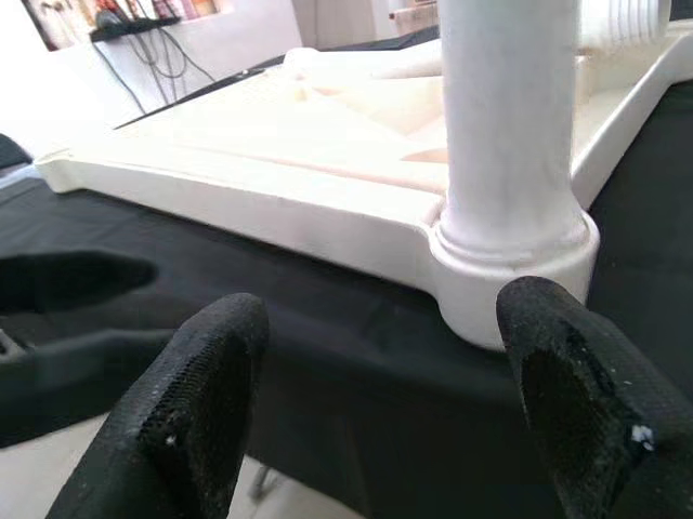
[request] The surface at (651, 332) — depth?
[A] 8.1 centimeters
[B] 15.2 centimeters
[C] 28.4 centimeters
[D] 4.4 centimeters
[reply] [B]
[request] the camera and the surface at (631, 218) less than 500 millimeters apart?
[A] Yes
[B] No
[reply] [A]
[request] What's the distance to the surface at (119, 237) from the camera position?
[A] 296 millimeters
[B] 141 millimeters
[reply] [A]
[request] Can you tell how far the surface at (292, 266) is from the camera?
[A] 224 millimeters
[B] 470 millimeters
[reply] [A]
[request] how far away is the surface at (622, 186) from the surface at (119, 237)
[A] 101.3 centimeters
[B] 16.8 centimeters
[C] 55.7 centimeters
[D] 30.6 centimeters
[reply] [D]
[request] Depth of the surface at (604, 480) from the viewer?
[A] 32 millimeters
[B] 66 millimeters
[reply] [B]
